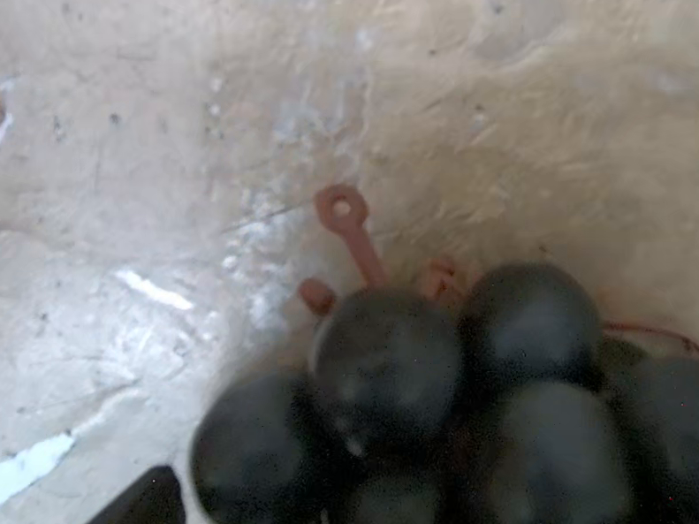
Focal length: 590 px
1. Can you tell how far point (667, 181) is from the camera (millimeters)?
88 mm
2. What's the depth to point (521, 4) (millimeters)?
84 mm
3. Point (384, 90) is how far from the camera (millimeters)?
92 mm
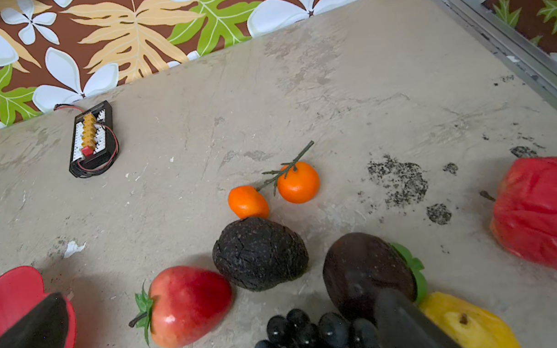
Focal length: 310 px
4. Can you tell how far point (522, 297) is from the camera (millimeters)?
269 mm
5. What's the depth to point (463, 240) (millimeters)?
296 mm
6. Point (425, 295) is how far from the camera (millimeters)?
255 mm
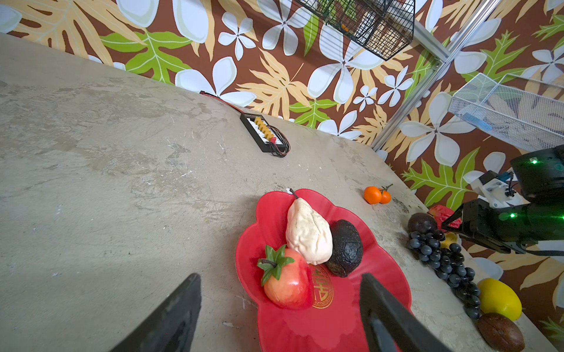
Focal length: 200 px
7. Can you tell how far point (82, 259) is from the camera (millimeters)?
193 mm
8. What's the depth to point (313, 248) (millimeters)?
258 mm
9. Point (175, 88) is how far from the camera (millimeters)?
502 mm
